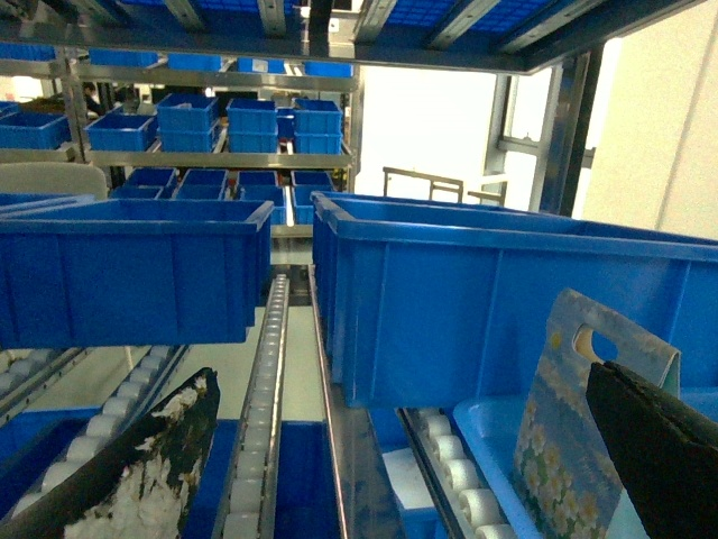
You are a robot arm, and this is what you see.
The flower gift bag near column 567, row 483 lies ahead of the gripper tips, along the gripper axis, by 9.9 cm.
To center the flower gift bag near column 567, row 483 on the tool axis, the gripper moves 11.2 cm right and 17.9 cm down.
